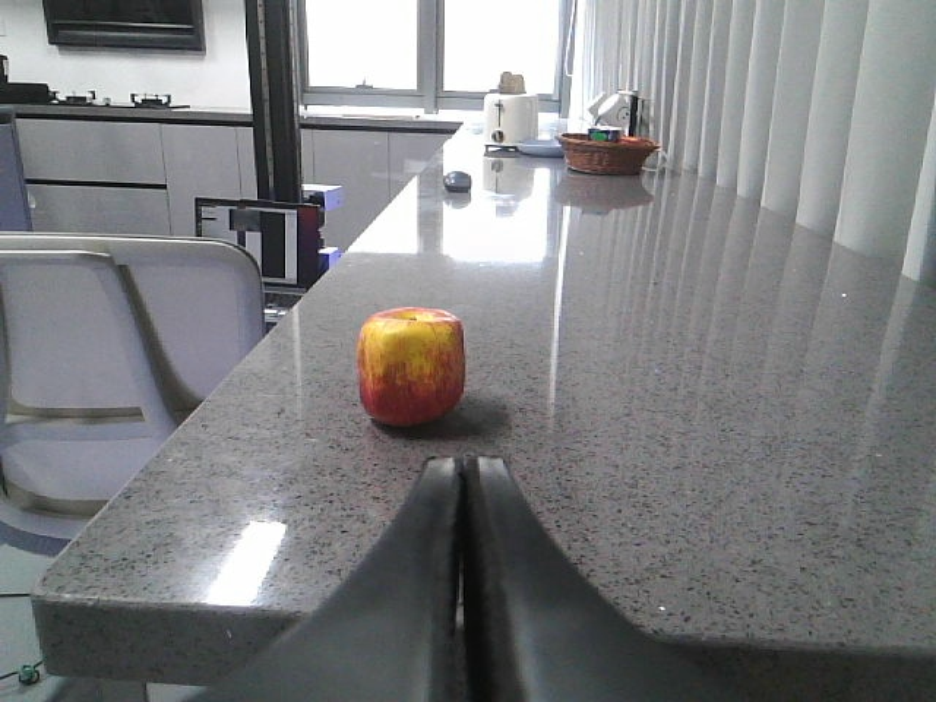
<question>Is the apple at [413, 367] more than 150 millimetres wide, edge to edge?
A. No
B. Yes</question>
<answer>A. No</answer>
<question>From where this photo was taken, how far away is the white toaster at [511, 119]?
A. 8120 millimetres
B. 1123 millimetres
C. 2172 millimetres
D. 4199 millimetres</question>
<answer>C. 2172 millimetres</answer>
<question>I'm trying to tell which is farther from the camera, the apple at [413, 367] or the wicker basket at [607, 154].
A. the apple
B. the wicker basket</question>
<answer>B. the wicker basket</answer>
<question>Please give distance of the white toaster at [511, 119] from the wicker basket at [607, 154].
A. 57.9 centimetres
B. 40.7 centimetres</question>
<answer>A. 57.9 centimetres</answer>
